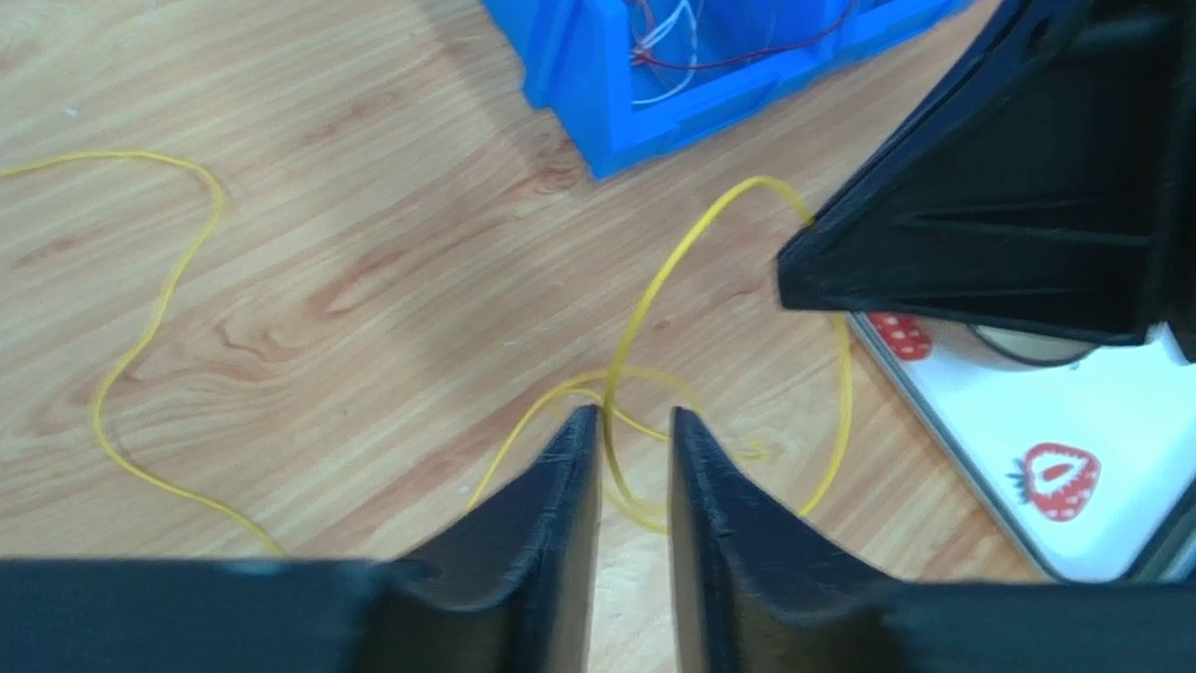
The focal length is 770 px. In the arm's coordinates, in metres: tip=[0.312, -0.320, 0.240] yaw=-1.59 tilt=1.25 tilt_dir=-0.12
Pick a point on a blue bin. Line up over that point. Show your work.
Blue bin: at (572, 28)
Going straight down, the gripper lands at: (500, 543)
Offset right in the image ~ 0.007 m
Offset up in the image ~ 0.223 m
Image right, in the arm's axes = (cos(yaw), sin(yaw)) = (cos(-1.59), sin(-1.59)) = (-0.019, -1.000)
Image up, in the arm's axes = (-sin(yaw), cos(yaw)) = (1.000, -0.019)
Move = offset right * image right + offset up * image up = 0.007 * (-0.019, -1.000) + 0.223 * (1.000, -0.019) = (0.223, -0.011) m
New position = tip + move = (0.312, -0.320) + (0.223, -0.011) = (0.535, -0.331) m
Length of the move = sqrt(0.223**2 + (-0.011)**2) = 0.223 m
Lined up already (within 0.02 m)? 0.223 >= 0.02, so no
